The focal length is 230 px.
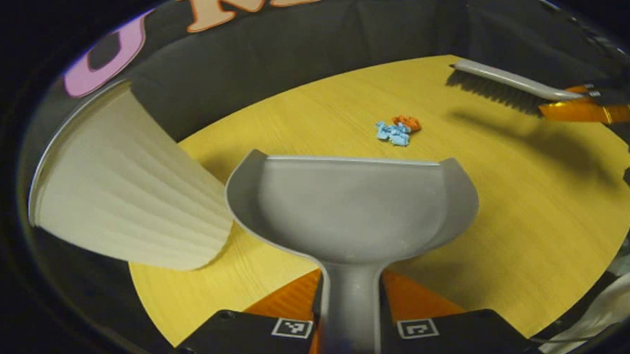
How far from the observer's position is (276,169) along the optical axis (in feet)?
0.753

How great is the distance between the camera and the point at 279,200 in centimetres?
20.0

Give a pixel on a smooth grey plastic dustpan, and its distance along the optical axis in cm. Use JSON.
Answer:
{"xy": [356, 206], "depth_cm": 19.3}

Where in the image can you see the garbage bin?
[128,202]

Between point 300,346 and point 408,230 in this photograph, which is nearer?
point 300,346

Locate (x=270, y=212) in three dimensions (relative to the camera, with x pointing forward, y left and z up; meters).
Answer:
(0.188, 0.039, -0.033)

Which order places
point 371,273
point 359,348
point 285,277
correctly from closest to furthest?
point 359,348
point 371,273
point 285,277

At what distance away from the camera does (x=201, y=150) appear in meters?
0.474

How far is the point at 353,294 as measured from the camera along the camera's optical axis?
0.103 metres

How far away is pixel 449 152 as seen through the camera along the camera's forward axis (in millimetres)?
313

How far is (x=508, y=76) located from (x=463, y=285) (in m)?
0.328

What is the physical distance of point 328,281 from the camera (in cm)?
10.5

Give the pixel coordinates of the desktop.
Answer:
(541, 216)

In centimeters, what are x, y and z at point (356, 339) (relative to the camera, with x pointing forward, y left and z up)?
(7.8, -1.5, -8.5)

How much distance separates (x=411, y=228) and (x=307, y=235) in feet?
0.279

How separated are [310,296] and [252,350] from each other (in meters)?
0.050

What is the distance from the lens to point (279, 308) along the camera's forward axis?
0.085m

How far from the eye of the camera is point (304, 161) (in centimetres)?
23.0

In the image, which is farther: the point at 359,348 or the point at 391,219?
the point at 391,219

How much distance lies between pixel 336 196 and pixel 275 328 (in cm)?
14.9
